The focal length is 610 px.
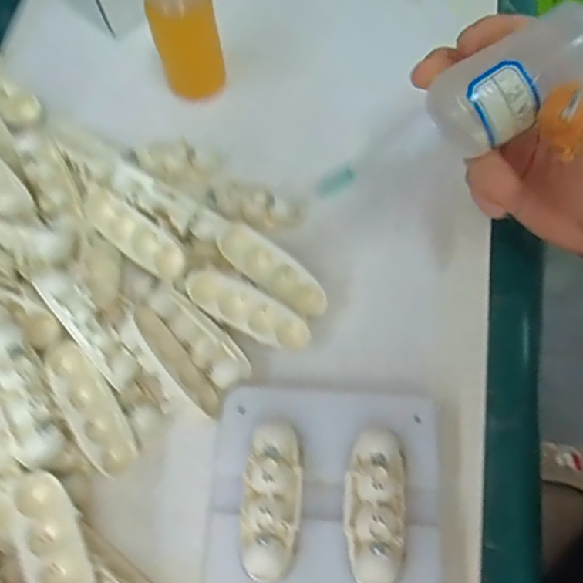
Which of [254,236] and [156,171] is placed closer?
[254,236]

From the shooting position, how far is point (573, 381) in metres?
1.11

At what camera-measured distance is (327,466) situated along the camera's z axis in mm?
277

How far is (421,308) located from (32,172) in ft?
0.72

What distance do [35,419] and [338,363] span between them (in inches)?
5.62

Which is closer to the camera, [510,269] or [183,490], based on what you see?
[183,490]

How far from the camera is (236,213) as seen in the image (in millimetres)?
341

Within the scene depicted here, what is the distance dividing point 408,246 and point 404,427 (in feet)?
0.34

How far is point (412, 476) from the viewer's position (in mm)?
273

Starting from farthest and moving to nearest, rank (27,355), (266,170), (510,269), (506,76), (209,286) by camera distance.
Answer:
(266,170) > (510,269) > (209,286) > (27,355) > (506,76)

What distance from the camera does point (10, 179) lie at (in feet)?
1.04

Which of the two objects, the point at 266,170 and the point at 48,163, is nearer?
the point at 48,163

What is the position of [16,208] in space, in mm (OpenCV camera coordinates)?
(-142, -43, 318)

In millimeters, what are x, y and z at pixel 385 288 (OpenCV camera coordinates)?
(51, -2, 328)

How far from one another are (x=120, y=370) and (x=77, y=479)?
0.179ft

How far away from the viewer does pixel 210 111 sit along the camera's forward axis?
1.352 feet

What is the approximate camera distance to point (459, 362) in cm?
31.4

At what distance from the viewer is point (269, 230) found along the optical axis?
0.34m

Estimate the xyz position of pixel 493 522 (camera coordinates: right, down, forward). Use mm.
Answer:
(94, 108, 286)

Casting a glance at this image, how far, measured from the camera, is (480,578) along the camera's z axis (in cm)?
27.2

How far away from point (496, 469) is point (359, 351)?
87 millimetres

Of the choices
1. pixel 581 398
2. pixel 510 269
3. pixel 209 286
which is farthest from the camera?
pixel 581 398

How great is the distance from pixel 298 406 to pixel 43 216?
17.4 cm
